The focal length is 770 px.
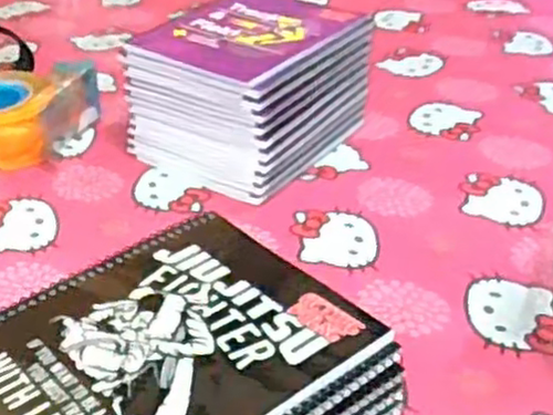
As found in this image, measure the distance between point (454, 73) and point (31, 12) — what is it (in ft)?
1.929

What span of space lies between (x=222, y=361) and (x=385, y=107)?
0.547 m

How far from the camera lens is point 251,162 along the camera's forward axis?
681 millimetres

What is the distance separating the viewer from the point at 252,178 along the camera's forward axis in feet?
2.258

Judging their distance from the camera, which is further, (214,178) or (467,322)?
(214,178)

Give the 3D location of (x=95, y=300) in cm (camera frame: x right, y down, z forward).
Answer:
(-9.9, 5.1, 41.4)

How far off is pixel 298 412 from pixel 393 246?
0.319m

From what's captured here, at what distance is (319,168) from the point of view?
0.763m

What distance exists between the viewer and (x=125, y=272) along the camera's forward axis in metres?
0.437

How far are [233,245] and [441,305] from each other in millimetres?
212

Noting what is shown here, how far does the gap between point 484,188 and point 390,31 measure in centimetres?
39.5

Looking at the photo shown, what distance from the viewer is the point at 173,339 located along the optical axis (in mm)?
393

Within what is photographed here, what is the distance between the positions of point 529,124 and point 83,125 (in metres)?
0.465

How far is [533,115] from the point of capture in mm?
863

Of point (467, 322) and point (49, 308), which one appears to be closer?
point (49, 308)

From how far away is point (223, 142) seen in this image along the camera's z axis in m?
0.691

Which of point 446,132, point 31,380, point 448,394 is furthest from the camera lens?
point 446,132

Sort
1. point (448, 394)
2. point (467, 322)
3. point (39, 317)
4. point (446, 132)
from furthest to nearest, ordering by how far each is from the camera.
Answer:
1. point (446, 132)
2. point (467, 322)
3. point (448, 394)
4. point (39, 317)

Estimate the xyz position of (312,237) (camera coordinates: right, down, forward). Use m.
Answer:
(0.030, 0.026, 0.669)

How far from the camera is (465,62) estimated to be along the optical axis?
3.251 ft

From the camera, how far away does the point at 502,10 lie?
1144mm

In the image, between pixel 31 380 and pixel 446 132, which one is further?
pixel 446 132

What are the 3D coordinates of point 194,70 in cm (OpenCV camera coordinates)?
(-7.2, -11.8, 67.5)
